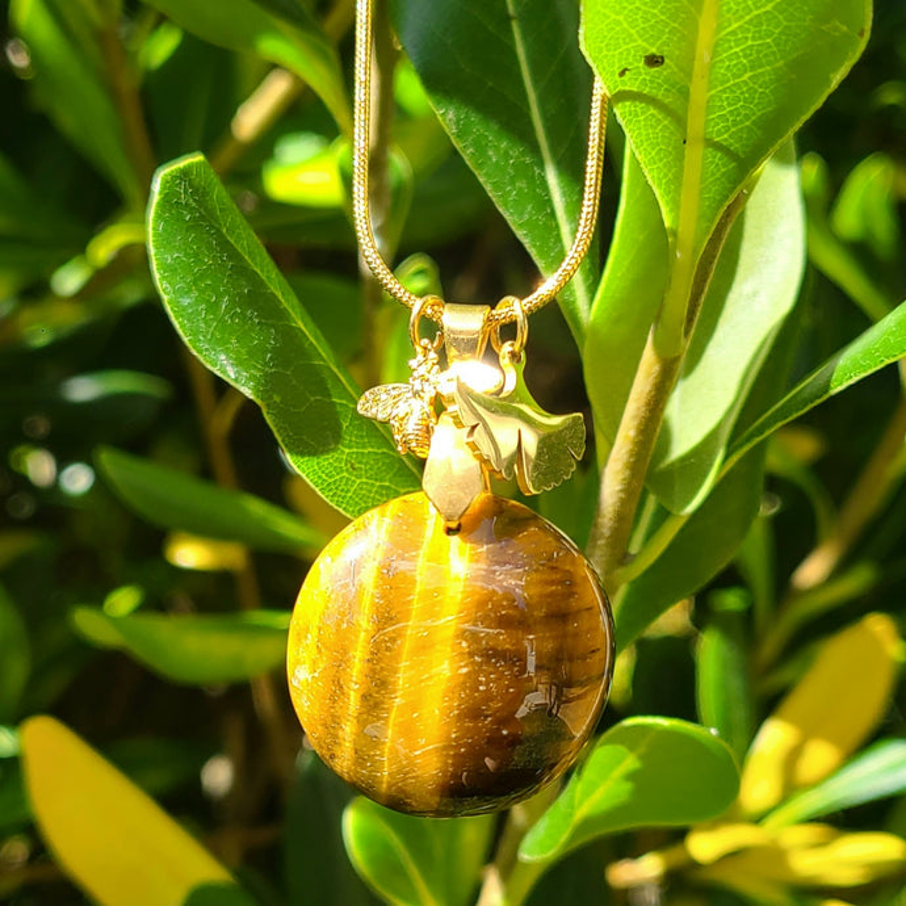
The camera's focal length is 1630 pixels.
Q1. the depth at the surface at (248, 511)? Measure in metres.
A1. 0.198 m

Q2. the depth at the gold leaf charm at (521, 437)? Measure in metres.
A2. 0.144 m

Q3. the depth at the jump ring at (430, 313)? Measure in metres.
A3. 0.162 m

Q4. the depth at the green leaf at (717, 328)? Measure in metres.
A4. 0.165 m

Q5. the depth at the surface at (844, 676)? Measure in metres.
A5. 0.201 m

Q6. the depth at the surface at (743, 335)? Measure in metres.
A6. 0.163 m

